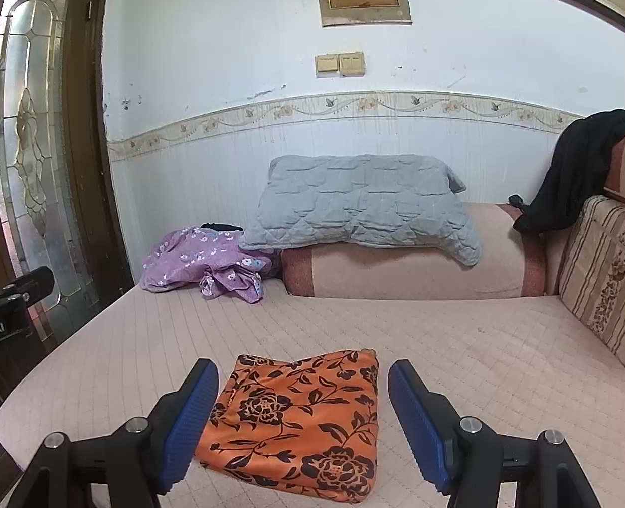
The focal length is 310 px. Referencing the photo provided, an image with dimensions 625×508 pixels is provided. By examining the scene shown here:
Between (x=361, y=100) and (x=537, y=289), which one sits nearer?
(x=537, y=289)

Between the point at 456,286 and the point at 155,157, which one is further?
the point at 155,157

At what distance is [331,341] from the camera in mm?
638

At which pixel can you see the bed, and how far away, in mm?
[471,353], 547 mm

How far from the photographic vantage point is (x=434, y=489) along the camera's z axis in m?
0.280

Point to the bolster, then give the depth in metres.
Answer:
(401, 272), 0.806 metres

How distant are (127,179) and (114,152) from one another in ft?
0.492

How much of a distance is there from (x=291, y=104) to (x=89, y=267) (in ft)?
3.428

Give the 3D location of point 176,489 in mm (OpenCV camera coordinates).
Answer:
(-177, 305, 286)

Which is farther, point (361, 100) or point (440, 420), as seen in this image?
point (361, 100)

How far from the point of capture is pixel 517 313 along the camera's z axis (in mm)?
662

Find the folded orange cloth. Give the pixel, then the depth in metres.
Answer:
(300,423), 0.368 metres

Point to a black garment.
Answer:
[571,172]

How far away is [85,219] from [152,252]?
0.350 meters

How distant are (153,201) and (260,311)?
0.860m

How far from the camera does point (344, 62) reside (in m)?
0.935

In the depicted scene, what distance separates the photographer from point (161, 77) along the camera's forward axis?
1.059 metres

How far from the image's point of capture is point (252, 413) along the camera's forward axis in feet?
1.246

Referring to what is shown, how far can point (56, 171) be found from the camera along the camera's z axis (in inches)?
33.92

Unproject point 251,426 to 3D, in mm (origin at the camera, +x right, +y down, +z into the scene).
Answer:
(-77, 218, 343)

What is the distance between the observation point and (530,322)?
613mm
